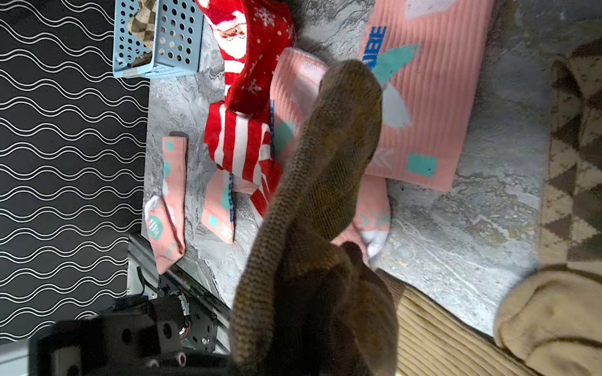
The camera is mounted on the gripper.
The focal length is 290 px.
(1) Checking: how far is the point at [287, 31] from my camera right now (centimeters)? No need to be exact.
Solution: about 33 centimeters
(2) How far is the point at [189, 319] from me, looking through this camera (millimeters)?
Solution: about 490 millimeters
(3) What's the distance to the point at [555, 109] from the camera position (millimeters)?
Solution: about 204 millimeters
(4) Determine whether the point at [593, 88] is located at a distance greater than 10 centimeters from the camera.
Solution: yep
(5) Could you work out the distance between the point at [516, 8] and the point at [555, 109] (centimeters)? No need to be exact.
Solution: about 8 centimeters
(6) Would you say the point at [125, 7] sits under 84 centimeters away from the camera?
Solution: yep
